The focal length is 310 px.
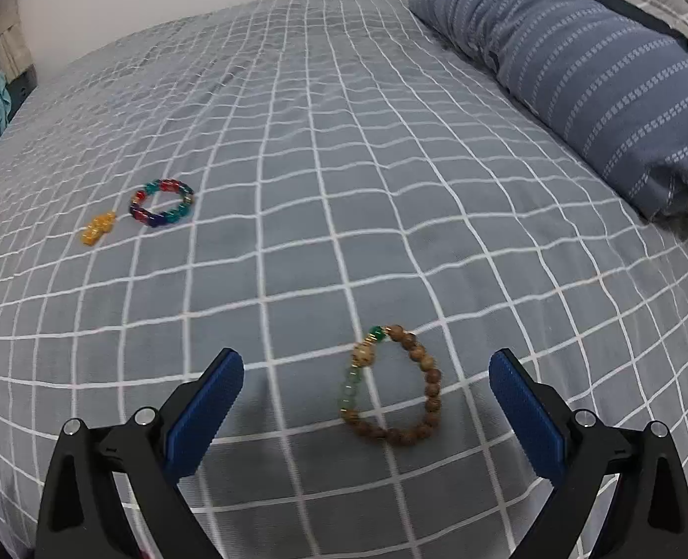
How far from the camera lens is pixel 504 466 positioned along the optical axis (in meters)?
0.122

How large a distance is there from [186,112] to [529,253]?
0.427m

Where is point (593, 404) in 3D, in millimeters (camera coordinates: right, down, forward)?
(159, 84, 136)

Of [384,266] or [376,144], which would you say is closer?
[384,266]

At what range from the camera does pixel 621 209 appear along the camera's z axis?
20.9cm

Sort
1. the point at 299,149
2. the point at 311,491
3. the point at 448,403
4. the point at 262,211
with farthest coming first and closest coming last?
the point at 299,149
the point at 262,211
the point at 448,403
the point at 311,491

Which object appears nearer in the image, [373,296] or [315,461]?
[315,461]

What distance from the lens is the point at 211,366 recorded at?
98mm

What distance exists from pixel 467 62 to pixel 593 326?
587 millimetres

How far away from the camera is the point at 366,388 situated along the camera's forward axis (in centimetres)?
15.0

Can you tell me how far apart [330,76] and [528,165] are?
12.31 inches

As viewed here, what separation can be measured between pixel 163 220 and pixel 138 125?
25.8cm

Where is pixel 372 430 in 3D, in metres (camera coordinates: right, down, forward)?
(0.013, 0.074, 0.138)

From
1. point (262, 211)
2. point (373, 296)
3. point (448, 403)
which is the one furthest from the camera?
point (262, 211)

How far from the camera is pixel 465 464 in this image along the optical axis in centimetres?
12.6

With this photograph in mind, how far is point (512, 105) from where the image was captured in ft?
1.179

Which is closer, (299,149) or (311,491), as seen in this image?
(311,491)

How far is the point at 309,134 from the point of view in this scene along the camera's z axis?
0.277m

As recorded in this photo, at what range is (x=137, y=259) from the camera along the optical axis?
18.7cm

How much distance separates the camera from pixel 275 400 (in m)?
0.145

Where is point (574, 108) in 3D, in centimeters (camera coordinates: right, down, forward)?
(26.2, -19.8, 23.7)

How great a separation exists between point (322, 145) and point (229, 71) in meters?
0.338

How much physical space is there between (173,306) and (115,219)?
0.125 meters
